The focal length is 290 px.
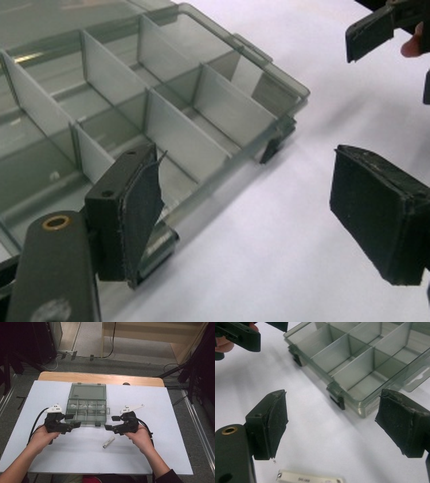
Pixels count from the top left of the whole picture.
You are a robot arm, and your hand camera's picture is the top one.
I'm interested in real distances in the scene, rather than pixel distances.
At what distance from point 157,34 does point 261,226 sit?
15.2 cm

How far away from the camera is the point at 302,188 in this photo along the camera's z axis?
0.686ft

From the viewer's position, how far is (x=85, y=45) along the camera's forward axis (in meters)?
0.186

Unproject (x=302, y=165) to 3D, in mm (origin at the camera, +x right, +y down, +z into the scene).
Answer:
(66, 4, 222)

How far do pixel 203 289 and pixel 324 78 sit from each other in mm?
252

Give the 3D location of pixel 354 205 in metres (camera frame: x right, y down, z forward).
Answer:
(0.037, 0.012, 0.076)

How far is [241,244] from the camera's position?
0.560ft

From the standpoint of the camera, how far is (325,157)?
0.235 meters

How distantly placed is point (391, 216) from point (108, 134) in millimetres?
149

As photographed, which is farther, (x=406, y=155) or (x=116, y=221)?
(x=406, y=155)

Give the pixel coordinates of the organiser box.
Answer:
(113, 100)

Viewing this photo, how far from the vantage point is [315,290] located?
0.546 feet

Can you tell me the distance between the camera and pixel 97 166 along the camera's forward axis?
14.9cm

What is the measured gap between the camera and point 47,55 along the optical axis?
178 millimetres

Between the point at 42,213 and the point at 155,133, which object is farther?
the point at 155,133

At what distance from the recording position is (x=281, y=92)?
0.726 feet

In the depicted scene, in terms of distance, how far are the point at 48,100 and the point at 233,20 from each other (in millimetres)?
247

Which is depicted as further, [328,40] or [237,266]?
[328,40]
